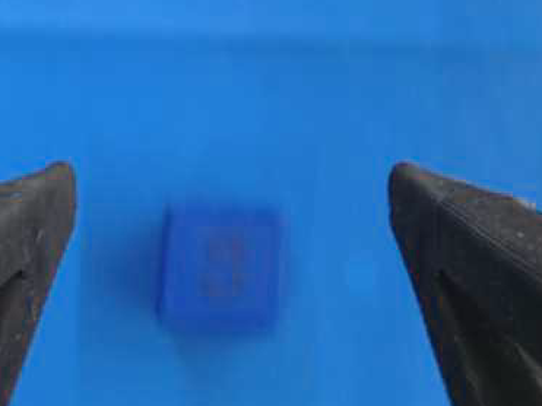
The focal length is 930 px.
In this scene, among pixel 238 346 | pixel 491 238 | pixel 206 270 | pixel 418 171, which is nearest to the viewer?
pixel 491 238

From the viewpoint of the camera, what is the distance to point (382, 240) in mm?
325

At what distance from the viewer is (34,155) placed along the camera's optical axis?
0.320 metres

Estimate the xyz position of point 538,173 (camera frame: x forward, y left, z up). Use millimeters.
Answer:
(331, -93, 11)

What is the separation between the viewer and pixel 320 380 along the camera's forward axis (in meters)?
0.318

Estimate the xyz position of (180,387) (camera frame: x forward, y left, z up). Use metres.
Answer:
(0.315, 0.030, -0.062)

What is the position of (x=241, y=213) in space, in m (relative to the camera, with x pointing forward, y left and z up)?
(0.284, 0.009, -0.003)

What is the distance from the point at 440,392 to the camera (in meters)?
0.321

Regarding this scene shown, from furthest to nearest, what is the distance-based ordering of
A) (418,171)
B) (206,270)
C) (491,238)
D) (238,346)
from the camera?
1. (238,346)
2. (206,270)
3. (418,171)
4. (491,238)

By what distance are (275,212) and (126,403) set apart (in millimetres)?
86

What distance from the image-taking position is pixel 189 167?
0.323 m

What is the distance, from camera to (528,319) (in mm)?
108

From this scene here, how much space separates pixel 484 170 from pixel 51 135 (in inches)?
5.97

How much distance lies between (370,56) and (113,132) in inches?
3.75

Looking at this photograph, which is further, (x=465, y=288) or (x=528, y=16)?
(x=528, y=16)

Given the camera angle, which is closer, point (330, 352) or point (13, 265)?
point (13, 265)

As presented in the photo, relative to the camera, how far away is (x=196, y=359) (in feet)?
1.038

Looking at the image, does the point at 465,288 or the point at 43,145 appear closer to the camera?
the point at 465,288

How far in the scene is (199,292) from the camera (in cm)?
27.9

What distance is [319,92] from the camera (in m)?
0.329

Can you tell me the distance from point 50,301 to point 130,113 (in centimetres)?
7.1

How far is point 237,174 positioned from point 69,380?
0.090 meters

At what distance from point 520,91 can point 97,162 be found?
0.152 meters
